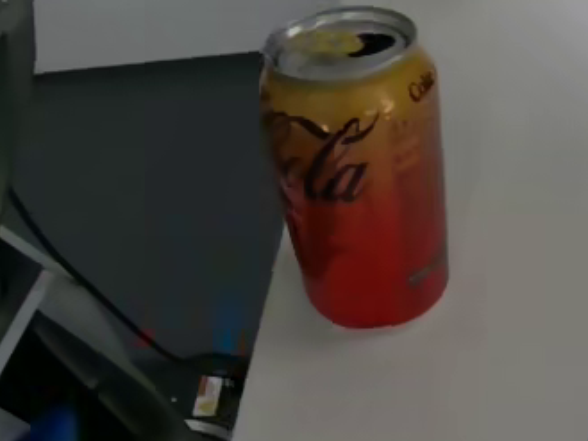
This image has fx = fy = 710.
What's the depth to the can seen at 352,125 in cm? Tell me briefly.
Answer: 24.4 centimeters, roughly.
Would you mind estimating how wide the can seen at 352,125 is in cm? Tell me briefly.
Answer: Something like 6.4 centimeters.
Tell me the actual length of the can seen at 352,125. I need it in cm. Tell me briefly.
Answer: Maybe 13.7 centimeters.
